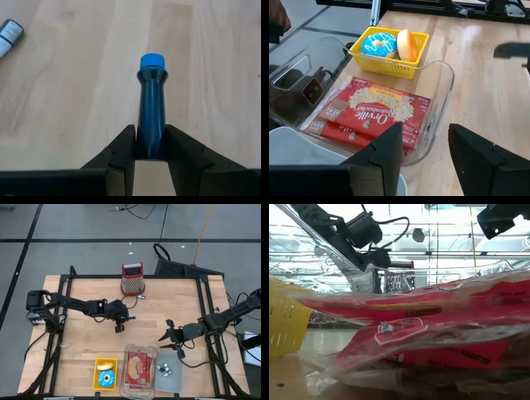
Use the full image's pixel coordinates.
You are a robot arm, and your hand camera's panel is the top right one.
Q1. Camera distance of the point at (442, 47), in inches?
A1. 18.2 in

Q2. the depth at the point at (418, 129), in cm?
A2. 27.0 cm

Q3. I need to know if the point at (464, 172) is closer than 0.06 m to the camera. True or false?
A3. false

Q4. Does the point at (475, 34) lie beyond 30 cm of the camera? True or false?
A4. true

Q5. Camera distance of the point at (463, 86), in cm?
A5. 36.9 cm

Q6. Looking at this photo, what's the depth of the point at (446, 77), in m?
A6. 0.389 m

